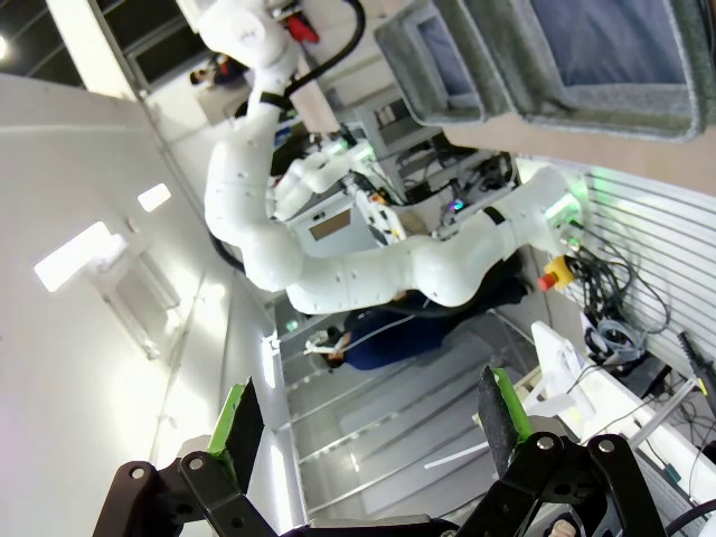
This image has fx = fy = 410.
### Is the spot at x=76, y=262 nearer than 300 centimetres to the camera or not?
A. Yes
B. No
A

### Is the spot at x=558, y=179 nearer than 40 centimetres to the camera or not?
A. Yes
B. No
B

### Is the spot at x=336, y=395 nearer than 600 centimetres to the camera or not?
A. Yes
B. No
A

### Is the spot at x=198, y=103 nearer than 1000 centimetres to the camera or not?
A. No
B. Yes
B

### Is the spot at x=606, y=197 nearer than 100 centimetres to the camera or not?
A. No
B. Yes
B

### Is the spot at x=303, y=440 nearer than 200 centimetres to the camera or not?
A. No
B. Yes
A

